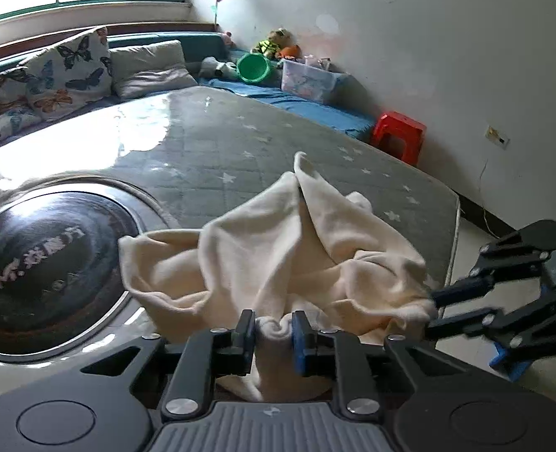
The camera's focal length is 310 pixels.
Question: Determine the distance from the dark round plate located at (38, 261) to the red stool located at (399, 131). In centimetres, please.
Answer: 188.6 cm.

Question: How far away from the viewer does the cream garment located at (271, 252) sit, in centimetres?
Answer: 27.1 cm.

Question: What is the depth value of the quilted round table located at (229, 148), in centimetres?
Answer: 47.8 cm.

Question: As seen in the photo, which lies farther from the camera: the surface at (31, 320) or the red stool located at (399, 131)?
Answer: The red stool located at (399, 131).

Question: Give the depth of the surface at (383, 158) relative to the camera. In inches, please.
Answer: 23.4 in.

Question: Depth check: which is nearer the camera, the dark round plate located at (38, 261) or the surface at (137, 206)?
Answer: The dark round plate located at (38, 261).

